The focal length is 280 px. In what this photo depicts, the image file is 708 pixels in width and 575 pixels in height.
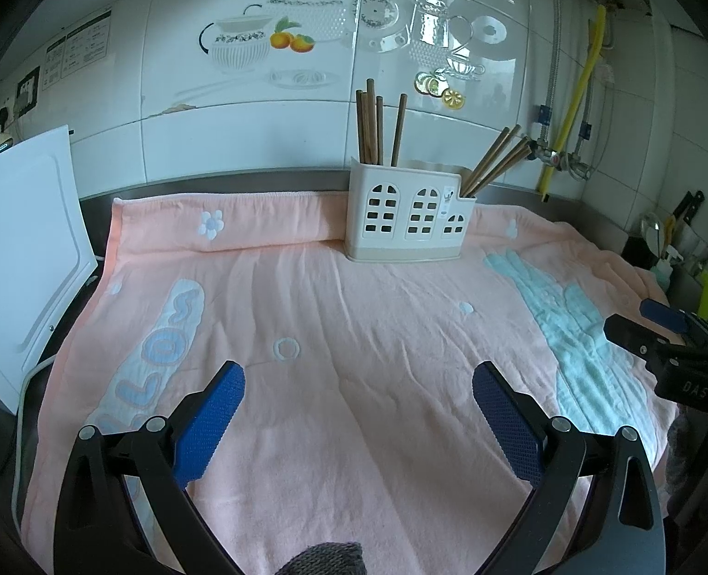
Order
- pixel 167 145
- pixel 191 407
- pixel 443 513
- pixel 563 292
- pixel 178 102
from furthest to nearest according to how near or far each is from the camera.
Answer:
1. pixel 563 292
2. pixel 167 145
3. pixel 178 102
4. pixel 443 513
5. pixel 191 407

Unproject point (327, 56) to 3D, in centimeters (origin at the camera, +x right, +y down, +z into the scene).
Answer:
(-4.0, -33.4, 31.1)

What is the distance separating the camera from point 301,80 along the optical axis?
1.075ft

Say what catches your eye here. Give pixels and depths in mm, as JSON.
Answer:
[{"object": "pink towel", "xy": [355, 447], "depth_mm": 195}]

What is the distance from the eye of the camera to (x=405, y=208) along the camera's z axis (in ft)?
1.233

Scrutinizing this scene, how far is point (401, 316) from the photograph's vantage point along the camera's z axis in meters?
0.325

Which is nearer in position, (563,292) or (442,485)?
(442,485)

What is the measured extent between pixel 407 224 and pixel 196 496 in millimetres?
397

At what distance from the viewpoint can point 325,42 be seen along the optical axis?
0.969ft

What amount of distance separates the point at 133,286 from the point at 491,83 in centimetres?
67.0

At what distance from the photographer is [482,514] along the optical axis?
5.72 inches

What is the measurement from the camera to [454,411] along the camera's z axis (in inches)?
8.83

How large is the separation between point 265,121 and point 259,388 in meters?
0.359

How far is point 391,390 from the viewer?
0.791ft

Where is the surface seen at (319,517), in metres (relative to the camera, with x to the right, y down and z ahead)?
(-0.024, 0.156, 0.146)

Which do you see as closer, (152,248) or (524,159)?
(152,248)

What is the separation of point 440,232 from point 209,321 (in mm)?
342

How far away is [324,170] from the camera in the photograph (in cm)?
40.5
